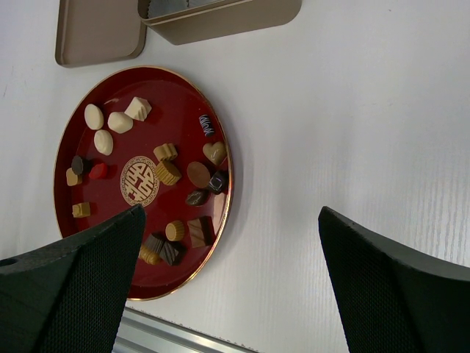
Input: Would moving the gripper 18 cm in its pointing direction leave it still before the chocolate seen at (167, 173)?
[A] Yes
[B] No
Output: B
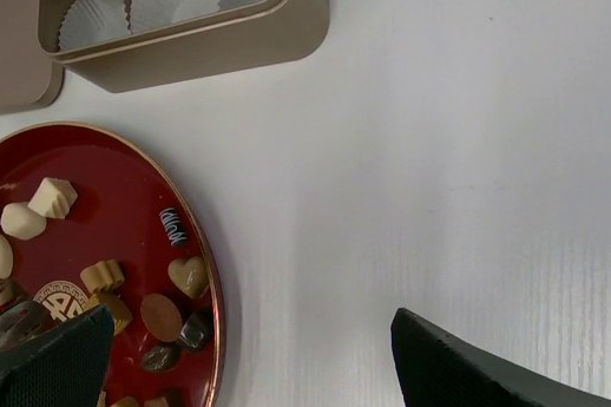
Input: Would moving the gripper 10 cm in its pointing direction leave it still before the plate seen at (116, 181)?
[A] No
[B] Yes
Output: B
